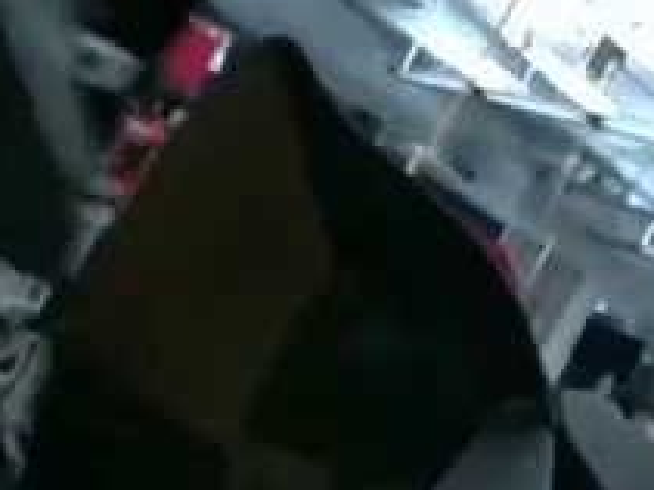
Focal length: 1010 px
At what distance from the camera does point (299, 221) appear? 13 centimeters
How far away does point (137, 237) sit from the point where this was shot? 14 centimeters
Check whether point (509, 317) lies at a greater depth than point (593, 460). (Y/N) Y
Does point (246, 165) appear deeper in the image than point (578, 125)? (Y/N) N
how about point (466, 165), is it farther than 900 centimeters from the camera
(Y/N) N
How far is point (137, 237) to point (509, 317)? 6 centimeters
